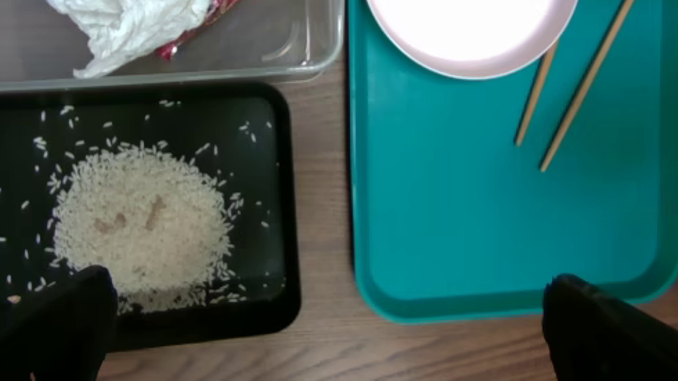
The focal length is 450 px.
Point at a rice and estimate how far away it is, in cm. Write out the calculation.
Position in the image: (141, 209)
Edge pixels: (70, 187), (217, 274)
Size in pixels = √((217 − 70)² + (274 − 187)²) = 171 px
True size ≈ 13.1 cm
Distance = focal length × true size / size in pixels = 450 × 13.1 / 171 = 34.5 cm
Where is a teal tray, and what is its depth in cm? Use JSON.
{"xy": [473, 226], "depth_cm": 38.8}
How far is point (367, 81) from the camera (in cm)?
36.9
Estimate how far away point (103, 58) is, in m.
0.271
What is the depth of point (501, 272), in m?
0.394
